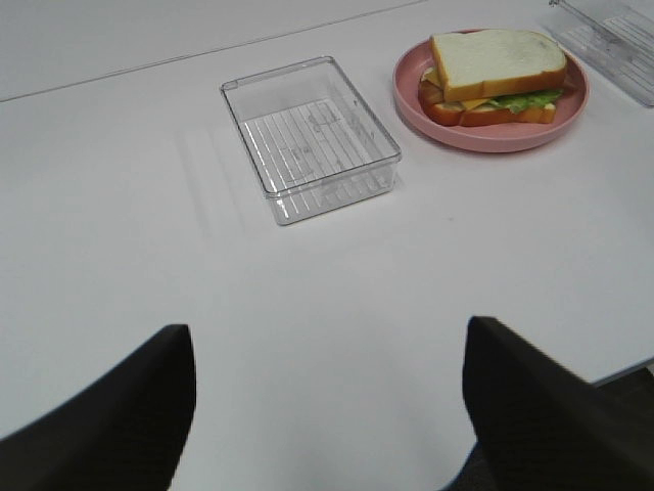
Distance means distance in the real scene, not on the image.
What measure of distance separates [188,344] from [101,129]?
546 millimetres

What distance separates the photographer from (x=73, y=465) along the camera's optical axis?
66 millimetres

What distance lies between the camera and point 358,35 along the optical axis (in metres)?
0.699

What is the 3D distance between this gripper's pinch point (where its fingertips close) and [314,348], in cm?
28.0

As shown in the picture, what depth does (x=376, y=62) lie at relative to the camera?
65.3 cm

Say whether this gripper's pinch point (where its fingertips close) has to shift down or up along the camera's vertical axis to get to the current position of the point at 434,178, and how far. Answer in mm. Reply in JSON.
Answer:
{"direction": "up", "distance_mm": 77}

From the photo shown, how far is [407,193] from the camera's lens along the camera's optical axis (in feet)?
1.634

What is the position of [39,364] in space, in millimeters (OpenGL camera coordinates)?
(-223, -110, -397)

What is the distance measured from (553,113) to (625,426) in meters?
0.522

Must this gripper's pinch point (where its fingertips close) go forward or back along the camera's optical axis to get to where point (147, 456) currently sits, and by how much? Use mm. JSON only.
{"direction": "back", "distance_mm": 29}

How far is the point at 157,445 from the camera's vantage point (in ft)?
0.319

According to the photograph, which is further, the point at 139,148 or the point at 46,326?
the point at 139,148

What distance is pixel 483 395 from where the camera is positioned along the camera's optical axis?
0.355ft

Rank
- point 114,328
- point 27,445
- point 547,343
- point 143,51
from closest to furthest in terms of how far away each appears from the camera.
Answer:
point 27,445 → point 547,343 → point 114,328 → point 143,51

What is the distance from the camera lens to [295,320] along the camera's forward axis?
41.0cm

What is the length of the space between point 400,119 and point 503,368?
19.78 inches

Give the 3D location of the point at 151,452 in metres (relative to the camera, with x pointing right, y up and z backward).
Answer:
(-0.032, -0.043, -0.094)

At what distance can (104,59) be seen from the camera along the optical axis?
691 millimetres

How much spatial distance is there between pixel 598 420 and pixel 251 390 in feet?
1.071

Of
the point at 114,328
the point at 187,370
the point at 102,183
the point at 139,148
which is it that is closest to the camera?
the point at 187,370

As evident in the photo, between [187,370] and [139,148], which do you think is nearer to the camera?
[187,370]

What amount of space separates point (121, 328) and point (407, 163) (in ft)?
1.029

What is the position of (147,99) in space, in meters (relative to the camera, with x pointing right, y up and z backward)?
(-0.219, 0.152, -0.625)

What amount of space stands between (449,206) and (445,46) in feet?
0.647

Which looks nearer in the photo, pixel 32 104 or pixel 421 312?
pixel 421 312

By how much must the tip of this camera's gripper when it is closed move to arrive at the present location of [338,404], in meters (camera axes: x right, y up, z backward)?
(0.010, -0.098, -0.242)

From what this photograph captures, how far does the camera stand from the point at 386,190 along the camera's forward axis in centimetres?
49.8
